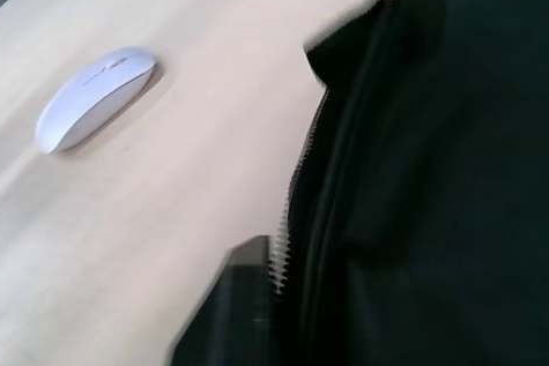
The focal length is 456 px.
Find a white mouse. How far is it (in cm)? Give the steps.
Location: (94, 99)
Endpoints: (37, 143), (147, 52)
Size in the image = sqrt((147 - 37)**2 + (143 - 52)**2) = 143 px
Physical size ~ 10.5 cm
Distance = focal length * physical size / size in the image = 456 * 10.5 / 143 = 33.5 cm
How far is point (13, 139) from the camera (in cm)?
35.5
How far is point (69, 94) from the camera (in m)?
0.342
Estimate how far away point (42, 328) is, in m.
0.230
